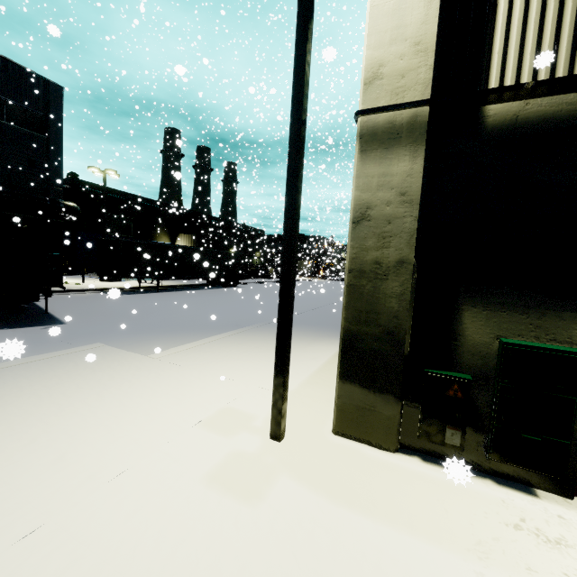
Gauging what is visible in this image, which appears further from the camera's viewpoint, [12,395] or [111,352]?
[111,352]

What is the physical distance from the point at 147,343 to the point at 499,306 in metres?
9.67

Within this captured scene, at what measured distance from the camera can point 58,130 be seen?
71.6 feet

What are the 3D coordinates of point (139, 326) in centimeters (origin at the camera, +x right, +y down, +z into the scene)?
(-611, 157, 1180)

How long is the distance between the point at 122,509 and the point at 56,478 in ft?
3.43

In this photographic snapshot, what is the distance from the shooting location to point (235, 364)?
7.41 m

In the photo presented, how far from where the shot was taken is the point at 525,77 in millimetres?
3539

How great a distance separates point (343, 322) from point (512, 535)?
2.90 meters

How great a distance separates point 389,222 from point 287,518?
3.79 metres

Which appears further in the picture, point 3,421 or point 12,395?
point 12,395

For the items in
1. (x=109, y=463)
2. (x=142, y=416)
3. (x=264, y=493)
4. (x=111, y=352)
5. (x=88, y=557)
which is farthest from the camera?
(x=111, y=352)

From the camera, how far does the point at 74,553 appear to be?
8.28ft

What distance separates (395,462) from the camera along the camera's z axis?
3.99m

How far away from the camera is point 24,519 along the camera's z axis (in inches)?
110

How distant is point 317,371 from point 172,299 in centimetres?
1553

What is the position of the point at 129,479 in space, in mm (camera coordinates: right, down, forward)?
(-1865, 2235, 3381)

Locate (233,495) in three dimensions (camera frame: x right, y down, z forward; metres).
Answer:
(-0.62, 2.33, 3.25)

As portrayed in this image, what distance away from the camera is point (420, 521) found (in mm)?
3074

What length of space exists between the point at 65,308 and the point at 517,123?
1801 cm

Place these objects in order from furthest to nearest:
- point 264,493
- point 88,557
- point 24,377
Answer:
point 24,377, point 264,493, point 88,557

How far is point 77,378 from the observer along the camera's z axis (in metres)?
6.02

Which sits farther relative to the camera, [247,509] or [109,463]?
[109,463]

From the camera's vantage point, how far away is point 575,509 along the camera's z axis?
3.38 metres
